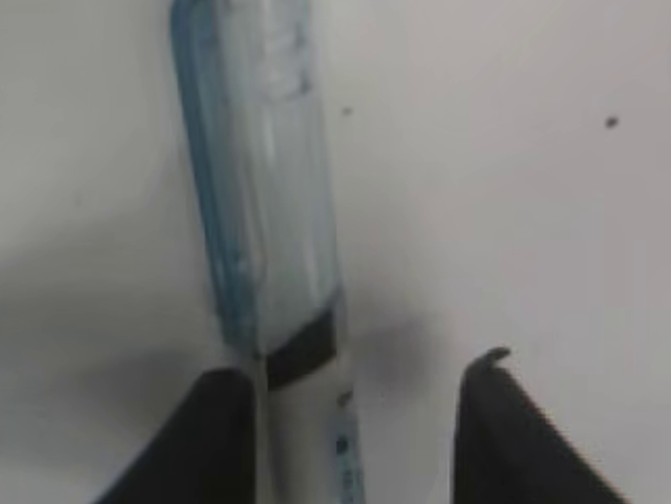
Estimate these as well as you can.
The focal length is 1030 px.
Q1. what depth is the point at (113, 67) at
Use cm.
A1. Approximately 11.4 centimeters

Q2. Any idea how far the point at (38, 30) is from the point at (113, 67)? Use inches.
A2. Approximately 0.3 inches

